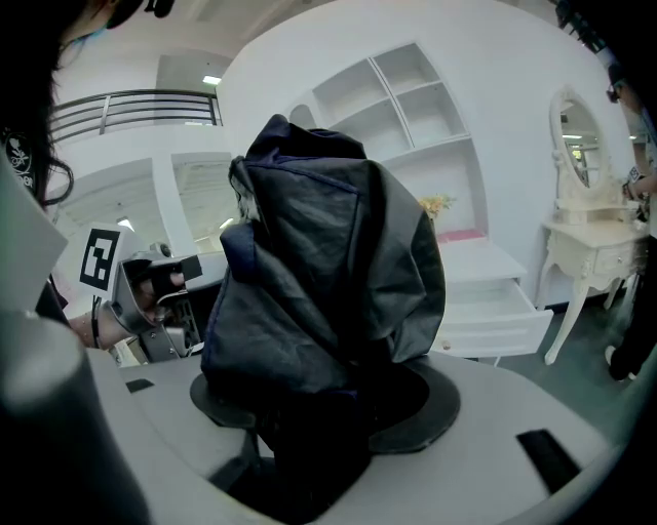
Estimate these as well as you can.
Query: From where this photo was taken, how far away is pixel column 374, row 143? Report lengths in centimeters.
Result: Maybe 86.3 centimeters.
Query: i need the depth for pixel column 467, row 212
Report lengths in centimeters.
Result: The depth is 75.4 centimeters.
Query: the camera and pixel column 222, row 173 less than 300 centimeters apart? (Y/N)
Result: Y
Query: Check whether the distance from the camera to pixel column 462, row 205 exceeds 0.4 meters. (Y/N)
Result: Y
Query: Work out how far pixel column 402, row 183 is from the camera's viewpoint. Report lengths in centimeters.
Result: That's 89.0 centimeters.
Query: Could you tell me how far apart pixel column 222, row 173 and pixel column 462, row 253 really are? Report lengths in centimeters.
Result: approx 288.9 centimeters
